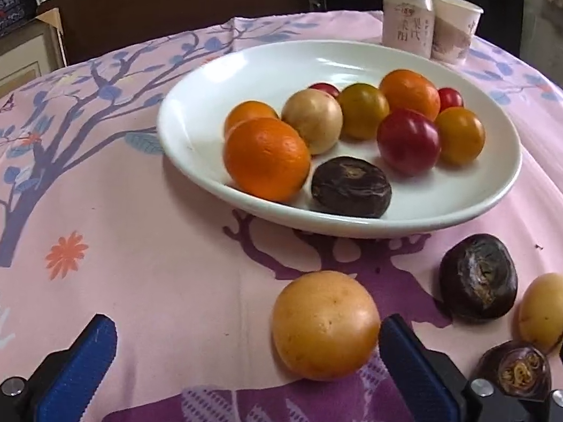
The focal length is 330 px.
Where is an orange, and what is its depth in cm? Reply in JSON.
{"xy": [267, 159], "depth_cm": 14.5}
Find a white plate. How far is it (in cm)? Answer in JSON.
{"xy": [442, 197], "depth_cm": 16.6}
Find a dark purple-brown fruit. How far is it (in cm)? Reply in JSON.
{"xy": [347, 186], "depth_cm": 14.7}
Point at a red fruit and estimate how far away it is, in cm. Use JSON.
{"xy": [409, 142], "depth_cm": 15.8}
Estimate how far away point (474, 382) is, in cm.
6.4
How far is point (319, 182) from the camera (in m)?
0.151
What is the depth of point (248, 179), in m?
0.148
